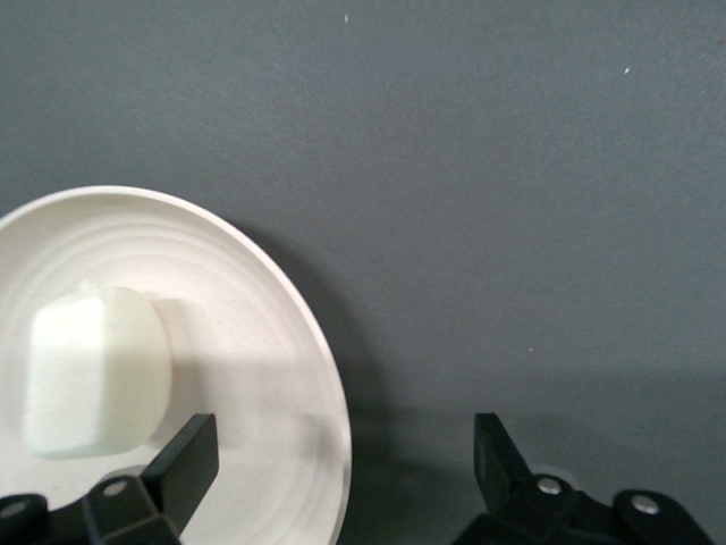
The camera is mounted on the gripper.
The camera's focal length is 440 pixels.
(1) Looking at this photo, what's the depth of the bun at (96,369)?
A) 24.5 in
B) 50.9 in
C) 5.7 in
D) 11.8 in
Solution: C) 5.7 in
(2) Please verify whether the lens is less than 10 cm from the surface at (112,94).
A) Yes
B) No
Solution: B) No
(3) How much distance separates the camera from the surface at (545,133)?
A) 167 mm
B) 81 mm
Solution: A) 167 mm
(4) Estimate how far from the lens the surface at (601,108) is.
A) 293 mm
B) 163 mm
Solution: B) 163 mm
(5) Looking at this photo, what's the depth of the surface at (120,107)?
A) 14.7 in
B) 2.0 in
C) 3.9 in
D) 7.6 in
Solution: D) 7.6 in
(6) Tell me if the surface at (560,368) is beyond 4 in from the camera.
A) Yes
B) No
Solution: A) Yes
